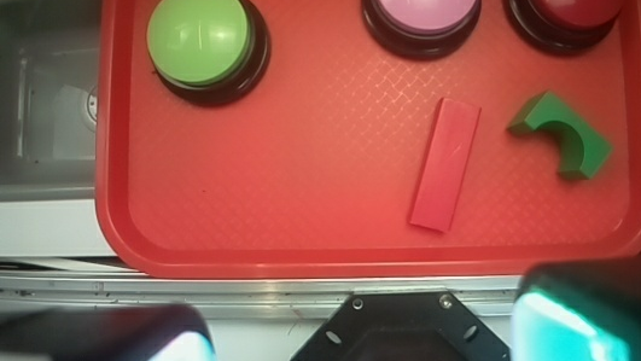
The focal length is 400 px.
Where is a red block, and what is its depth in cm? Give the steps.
Location: (446, 164)
Endpoints: (428, 228), (460, 103)
Size in pixels = √((460 − 428)² + (228 − 103)²) = 129 px
Real size ≈ 8.9 cm
Depth = focal length × real size ÷ size in pixels = 400 × 8.9 ÷ 129 = 27.6 cm
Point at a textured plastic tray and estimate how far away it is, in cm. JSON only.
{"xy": [301, 215], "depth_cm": 28.4}
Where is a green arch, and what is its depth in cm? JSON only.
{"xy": [561, 133], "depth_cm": 28.0}
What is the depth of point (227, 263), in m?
0.272
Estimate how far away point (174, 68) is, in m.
0.256
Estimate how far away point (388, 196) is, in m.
0.286
